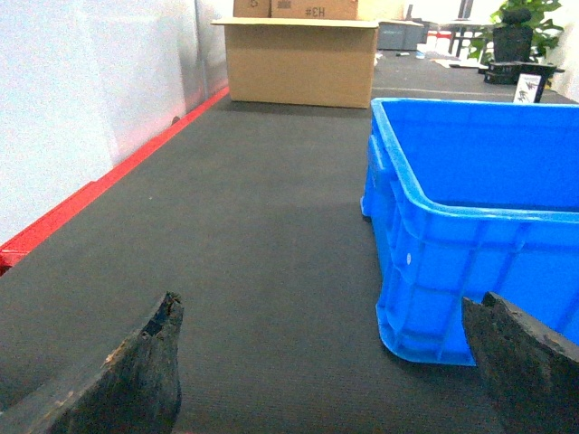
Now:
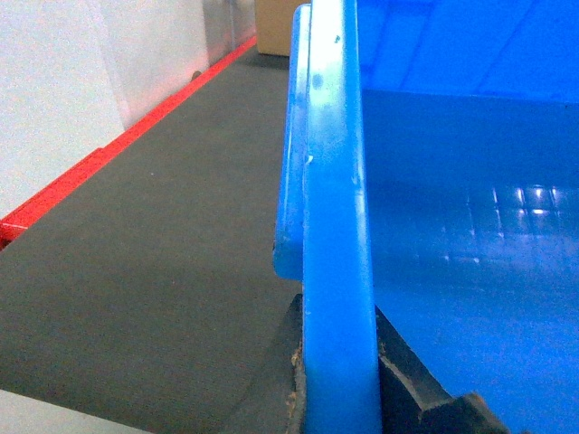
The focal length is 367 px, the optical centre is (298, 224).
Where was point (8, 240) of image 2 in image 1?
[9, 264]
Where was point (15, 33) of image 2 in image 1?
[20, 71]
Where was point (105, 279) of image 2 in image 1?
[121, 286]
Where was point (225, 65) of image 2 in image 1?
[202, 112]
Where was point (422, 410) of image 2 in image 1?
on the gripper
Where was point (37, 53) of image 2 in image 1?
[38, 90]
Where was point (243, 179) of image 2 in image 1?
[240, 197]
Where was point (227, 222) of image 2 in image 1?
[233, 231]
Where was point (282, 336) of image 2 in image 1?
on the gripper
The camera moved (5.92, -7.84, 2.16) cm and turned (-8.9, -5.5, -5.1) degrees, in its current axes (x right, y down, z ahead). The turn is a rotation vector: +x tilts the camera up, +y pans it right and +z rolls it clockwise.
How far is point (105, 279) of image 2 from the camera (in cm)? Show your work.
Match in image 1: (121, 286)
Lens distortion: small
Corrected for the turn = (121, 286) rotated by (8.9, 5.5, 5.1) degrees = (162, 214)
Disparity in y = 214 - 279 = -65 px
Pixels from centre = 214 - 224 = -10 px
Depth = (focal length * move down - pixels from centre * move ahead) / disparity = (367 * (-7.84) - (-10) * 2.16) / (-65) = (-2877.28 - (-21.6)) / (-65) = -2855.68 / (-65) = 43.9 cm
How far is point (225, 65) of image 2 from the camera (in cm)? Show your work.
Match in image 1: (202, 112)
Lens distortion: small
Corrected for the turn = (202, 112) rotated by (8.9, 5.5, 5.1) degrees = (247, 42)
Disparity in y = 42 - 65 = -23 px
Pixels from centre = 42 - 224 = -182 px
Depth = (focal length * move down - pixels from centre * move ahead) / disparity = (367 * (-7.84) - (-182) * 2.16) / (-23) = (-2877.28 - (-393.12)) / (-23) = -2484.16 / (-23) = 108.0 cm
